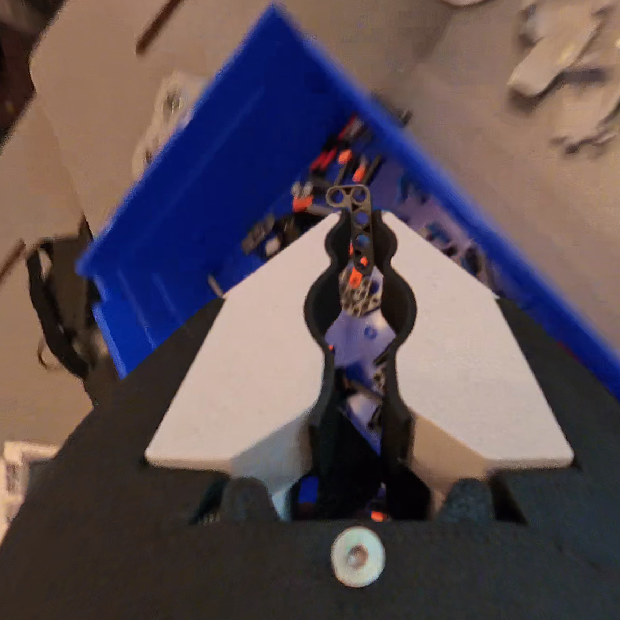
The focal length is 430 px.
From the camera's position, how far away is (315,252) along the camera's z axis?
11.0 centimetres

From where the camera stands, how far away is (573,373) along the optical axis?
2.89 inches

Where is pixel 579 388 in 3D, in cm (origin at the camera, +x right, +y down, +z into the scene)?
(4.7, 1.3, 7.1)

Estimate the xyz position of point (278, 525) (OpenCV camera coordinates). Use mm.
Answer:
(-3, 26, 57)

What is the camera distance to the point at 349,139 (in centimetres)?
29.4

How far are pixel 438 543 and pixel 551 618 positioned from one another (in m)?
0.013

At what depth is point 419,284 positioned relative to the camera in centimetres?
9.7

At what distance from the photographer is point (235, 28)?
0.366 m

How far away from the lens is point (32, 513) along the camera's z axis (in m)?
0.066

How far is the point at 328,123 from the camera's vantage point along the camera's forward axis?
291 mm

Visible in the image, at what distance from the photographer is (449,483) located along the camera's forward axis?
0.228 ft

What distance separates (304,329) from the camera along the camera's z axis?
8.8 centimetres

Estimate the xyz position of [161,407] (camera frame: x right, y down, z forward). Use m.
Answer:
(-0.024, 0.015, 0.077)
